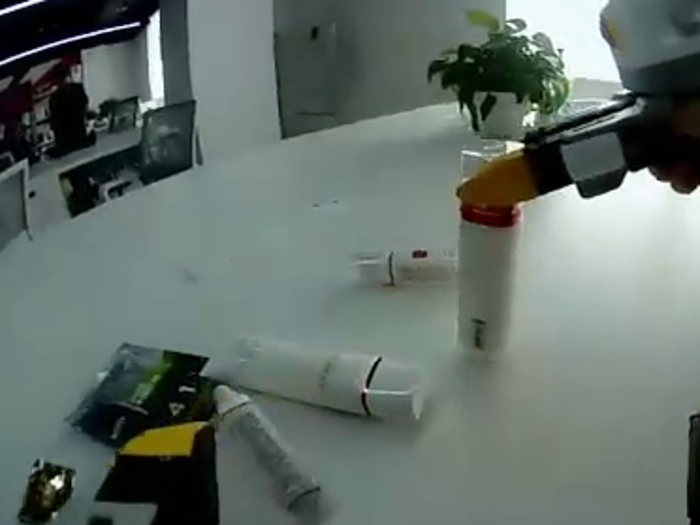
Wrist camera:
Q: In the actual world, the large white tube at (318, 377) is how far from the slimmer grey tube at (268, 450) (millimeters)? Leave out the unit.
A: 71
Q: What is the distance between the camera and the white bottle at (488, 275) (millimeters)? Leave out the unit.
A: 252
Q: Which is nearest the camera out of the small white tube at (405, 268) and the surface at (407, 488)?
A: surface at (407, 488)
